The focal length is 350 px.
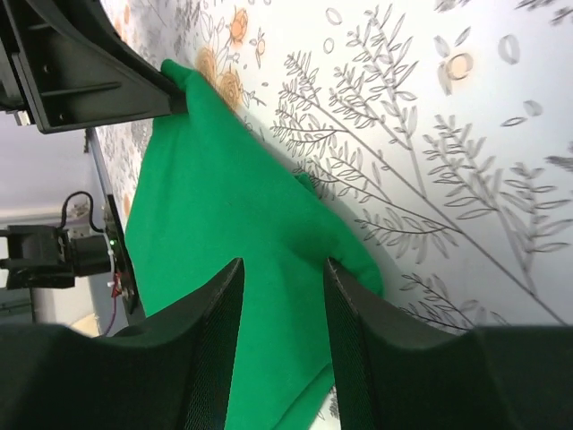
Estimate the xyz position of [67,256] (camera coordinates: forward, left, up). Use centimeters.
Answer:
(50.5, 31.8, -5.5)

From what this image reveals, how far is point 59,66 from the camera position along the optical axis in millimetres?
227

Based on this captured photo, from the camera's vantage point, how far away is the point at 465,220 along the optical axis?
11.1 cm

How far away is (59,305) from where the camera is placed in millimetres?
2389

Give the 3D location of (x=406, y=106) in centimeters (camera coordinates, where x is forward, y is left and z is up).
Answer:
(12.4, -4.2, 4.0)

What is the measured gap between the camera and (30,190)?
73.8 centimetres

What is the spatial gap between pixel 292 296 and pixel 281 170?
0.199 feet

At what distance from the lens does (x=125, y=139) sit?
0.460 meters

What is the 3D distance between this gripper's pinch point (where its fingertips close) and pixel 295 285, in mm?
17

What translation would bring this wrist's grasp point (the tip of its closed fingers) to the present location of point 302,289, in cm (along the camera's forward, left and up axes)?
(1.0, -0.8, -1.3)

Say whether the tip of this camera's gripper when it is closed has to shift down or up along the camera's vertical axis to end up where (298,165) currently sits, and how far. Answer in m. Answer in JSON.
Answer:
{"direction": "up", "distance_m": 0.046}

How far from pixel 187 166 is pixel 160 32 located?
15.4 centimetres

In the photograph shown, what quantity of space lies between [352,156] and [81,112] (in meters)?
0.196

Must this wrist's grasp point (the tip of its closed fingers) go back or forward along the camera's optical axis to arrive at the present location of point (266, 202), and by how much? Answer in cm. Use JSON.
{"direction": "forward", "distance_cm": 2.1}

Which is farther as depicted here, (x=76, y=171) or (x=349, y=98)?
(x=76, y=171)

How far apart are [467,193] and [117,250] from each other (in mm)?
540

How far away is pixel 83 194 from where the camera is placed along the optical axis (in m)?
0.799

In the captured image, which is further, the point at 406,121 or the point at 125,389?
the point at 406,121

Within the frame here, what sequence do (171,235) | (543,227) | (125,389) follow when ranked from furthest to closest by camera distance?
(171,235) → (543,227) → (125,389)

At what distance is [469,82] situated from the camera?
10.6cm

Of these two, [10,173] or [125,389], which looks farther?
[10,173]

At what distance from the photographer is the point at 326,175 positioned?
160mm

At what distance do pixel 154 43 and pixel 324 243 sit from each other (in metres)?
0.293

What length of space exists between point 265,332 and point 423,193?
0.101 meters

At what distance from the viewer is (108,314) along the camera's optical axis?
752 mm

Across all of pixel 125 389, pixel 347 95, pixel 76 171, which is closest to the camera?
pixel 125 389

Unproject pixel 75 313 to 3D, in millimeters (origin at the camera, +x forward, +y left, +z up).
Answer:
(2397, 1454, -653)
